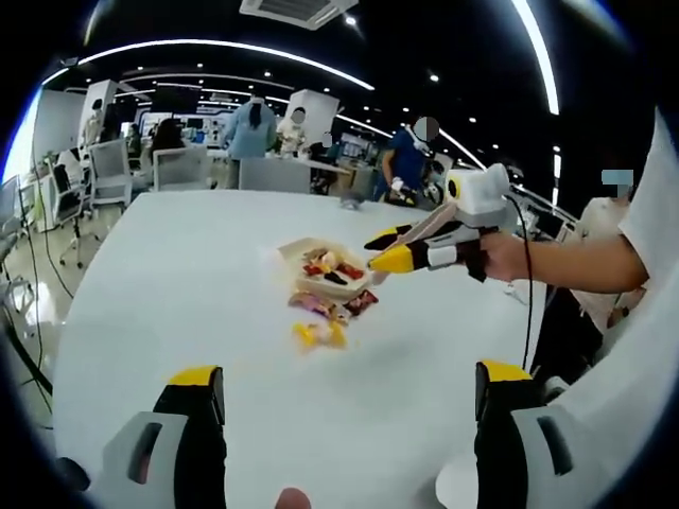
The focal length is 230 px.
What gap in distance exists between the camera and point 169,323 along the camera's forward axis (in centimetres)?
24.8

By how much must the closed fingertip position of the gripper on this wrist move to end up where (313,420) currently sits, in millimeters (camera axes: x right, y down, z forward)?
(-33, 129, 83)

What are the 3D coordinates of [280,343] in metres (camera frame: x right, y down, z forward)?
(-0.092, 0.115, 0.297)

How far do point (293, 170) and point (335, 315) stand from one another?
105.8 centimetres

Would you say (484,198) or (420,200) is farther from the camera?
(420,200)

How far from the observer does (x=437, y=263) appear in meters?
0.24

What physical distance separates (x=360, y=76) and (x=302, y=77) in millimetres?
1566

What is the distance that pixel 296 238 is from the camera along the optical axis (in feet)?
2.04

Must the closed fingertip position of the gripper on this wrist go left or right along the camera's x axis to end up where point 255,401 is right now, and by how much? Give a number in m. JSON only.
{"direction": "left", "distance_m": 0.100}

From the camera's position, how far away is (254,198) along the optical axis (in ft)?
2.83

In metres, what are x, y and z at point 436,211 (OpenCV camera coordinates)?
(0.115, -0.063, 0.262)

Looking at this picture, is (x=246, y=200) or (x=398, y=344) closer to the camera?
(x=398, y=344)

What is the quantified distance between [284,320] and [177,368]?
0.604ft

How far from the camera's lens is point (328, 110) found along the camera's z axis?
490.4 cm

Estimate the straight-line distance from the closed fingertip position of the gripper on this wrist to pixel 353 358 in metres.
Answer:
0.20

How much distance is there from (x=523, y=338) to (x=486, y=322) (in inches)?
5.81

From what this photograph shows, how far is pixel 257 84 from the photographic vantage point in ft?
14.50

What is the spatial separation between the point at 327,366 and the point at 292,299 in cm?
13.9

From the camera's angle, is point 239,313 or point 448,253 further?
point 239,313

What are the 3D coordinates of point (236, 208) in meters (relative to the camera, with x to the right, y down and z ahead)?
(-0.386, -0.190, 0.714)

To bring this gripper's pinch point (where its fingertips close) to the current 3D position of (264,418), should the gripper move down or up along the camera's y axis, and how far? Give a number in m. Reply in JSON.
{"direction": "down", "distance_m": 0.121}

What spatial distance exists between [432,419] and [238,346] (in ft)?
0.93

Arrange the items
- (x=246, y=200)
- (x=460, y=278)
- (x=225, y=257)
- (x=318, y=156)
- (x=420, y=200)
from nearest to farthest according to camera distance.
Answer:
(x=225, y=257) → (x=460, y=278) → (x=246, y=200) → (x=420, y=200) → (x=318, y=156)

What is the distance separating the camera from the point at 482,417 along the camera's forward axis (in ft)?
0.21

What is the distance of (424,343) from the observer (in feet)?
1.23

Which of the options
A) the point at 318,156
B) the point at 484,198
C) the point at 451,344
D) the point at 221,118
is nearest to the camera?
the point at 484,198

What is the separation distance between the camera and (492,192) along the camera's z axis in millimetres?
209
